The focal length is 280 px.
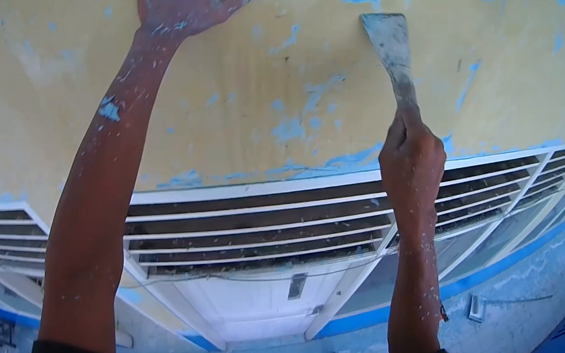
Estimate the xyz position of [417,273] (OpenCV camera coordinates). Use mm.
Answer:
(167, 119, 297)

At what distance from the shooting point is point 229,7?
26.5cm

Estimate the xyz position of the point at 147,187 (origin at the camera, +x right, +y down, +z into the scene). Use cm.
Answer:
(-26.1, 2.3, 49.4)

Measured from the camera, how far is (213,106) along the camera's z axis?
393mm

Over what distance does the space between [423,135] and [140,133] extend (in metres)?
0.295

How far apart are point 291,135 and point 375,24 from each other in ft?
0.736

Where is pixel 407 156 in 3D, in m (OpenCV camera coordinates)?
(0.138, -0.021, 0.283)

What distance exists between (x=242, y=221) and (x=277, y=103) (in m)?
0.365

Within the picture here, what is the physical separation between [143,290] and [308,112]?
0.945 metres

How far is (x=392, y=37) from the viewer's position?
1.053 feet

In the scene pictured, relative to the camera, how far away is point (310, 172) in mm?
532

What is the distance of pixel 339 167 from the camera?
0.536 metres

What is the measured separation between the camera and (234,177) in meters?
0.511

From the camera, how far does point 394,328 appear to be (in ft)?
1.093

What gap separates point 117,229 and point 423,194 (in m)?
0.312

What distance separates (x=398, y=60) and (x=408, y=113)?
8.4 centimetres

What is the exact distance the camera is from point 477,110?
1.589 feet

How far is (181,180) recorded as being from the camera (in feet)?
1.628
